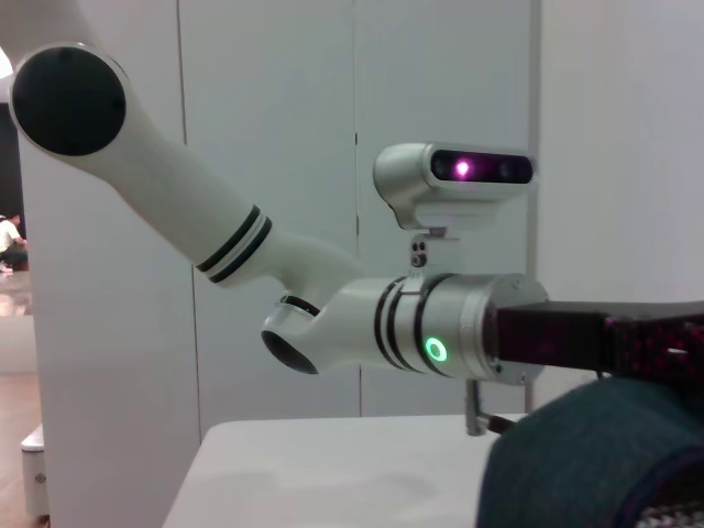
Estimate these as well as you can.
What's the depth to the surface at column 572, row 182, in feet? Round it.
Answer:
4 ft
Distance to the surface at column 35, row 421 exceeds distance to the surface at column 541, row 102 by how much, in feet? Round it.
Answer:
5 ft
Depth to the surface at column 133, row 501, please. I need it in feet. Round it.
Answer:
5 ft
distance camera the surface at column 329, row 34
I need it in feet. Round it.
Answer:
4 ft
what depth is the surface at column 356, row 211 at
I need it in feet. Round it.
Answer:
4 ft
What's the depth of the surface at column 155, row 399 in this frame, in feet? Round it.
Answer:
5 ft
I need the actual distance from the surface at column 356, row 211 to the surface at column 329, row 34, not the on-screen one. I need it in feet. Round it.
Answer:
1 ft
